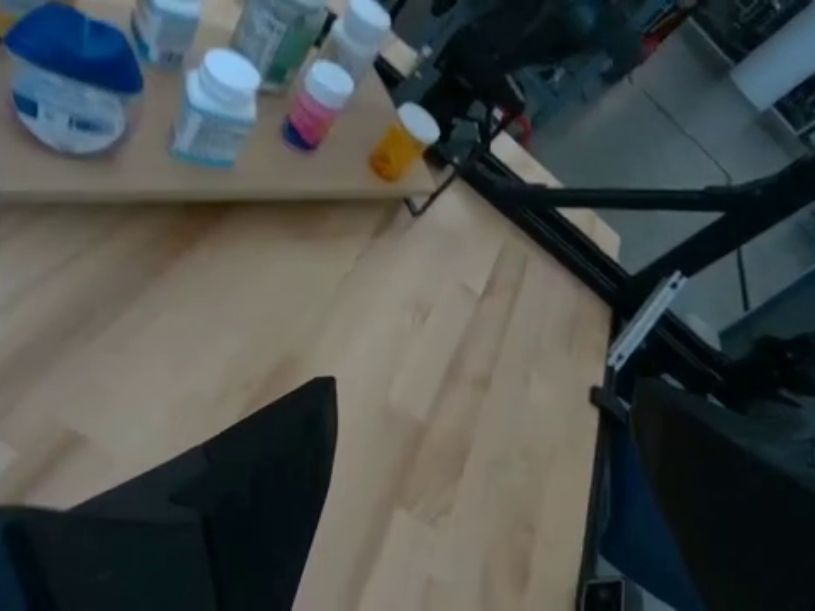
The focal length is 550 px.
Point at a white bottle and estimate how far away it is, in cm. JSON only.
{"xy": [216, 124], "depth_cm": 40.8}
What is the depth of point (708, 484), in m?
0.081
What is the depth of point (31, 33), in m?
0.309
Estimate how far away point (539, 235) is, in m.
0.747
